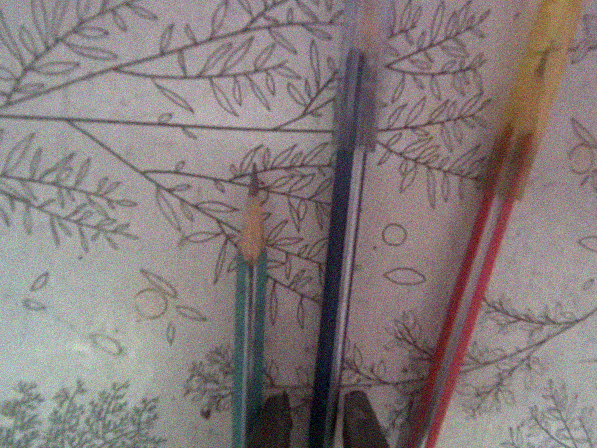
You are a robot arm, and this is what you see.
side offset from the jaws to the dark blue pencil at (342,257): 0.6 cm right
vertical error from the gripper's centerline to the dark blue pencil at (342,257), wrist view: 3.8 cm up
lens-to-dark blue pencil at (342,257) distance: 9.1 cm
